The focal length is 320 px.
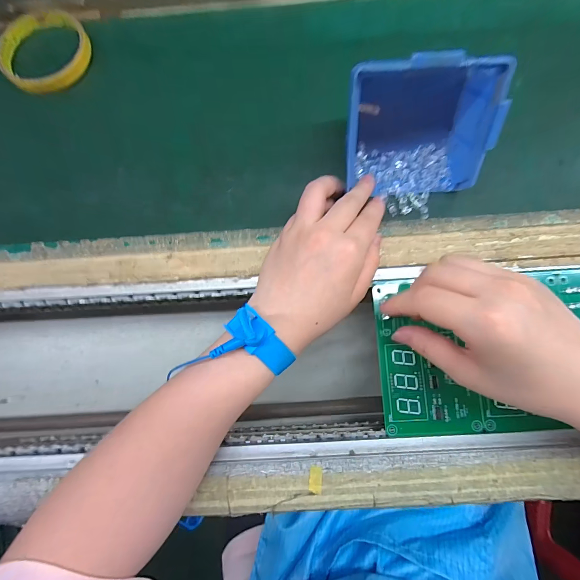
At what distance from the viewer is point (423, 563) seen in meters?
0.30

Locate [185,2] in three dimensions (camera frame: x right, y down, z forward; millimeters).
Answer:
(-99, -275, 308)

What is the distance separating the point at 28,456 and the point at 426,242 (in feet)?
1.22

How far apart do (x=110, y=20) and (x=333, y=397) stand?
44.9 cm

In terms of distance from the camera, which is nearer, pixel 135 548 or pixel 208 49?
pixel 135 548

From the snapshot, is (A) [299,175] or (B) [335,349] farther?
(B) [335,349]

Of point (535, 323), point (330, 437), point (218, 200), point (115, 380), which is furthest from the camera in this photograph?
point (115, 380)

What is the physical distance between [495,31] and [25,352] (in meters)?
0.60

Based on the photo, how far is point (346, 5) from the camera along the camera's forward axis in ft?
1.00

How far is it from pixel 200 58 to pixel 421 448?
396 millimetres

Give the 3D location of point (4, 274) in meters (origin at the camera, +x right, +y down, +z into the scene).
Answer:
(-0.242, -0.013, 0.272)

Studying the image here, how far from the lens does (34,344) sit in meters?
0.38

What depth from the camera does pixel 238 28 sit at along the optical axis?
1.011 feet

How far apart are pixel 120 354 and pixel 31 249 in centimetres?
15.4

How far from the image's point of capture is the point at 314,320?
8.79 inches

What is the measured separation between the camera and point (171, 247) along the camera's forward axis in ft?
0.88

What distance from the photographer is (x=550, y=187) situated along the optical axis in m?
0.27

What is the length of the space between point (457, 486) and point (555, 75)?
359 millimetres

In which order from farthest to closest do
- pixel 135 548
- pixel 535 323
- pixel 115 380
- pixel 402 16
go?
pixel 115 380, pixel 402 16, pixel 135 548, pixel 535 323

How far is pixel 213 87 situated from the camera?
300mm

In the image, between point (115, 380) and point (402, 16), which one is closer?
point (402, 16)

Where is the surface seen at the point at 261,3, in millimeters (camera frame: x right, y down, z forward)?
(-27, -271, 305)

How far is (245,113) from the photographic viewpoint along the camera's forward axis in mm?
295
